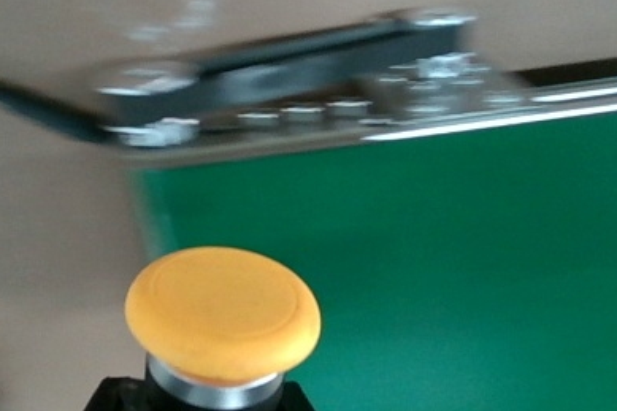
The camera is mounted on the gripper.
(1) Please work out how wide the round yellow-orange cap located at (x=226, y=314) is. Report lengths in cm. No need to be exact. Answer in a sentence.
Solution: That'd be about 4 cm.
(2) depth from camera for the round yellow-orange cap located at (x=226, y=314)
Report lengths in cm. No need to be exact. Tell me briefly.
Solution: 12 cm.
